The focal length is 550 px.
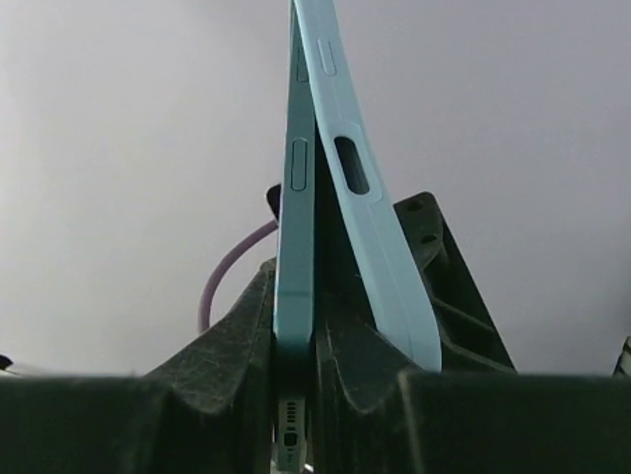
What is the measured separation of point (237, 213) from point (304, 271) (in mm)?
621

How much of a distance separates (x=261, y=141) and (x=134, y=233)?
225mm

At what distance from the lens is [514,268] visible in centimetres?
70.0

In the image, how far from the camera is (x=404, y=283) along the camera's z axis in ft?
0.38

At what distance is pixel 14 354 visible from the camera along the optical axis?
0.84 metres

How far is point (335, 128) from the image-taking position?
0.454 feet

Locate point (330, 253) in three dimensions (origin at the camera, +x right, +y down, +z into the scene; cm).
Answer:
(0.4, 0.4, 13.6)

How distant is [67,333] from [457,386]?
87.9 cm

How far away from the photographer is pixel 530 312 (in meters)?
0.71

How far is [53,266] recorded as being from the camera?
0.79 meters

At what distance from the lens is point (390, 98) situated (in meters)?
0.68

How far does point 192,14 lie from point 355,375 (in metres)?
0.69

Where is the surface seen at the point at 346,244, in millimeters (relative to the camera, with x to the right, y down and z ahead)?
(7, 2, 131)

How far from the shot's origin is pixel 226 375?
0.257 feet

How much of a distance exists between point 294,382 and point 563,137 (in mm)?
640

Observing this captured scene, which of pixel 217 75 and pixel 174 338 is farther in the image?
pixel 174 338

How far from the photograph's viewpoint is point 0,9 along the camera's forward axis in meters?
0.72

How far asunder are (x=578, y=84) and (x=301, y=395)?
647 millimetres

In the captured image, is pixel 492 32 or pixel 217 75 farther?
pixel 217 75

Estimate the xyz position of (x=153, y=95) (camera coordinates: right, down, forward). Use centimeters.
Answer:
(-21.2, -18.6, 70.8)

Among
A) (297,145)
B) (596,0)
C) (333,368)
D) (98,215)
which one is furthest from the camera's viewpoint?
(98,215)

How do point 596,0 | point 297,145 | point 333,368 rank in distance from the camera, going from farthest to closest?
point 596,0 > point 297,145 > point 333,368
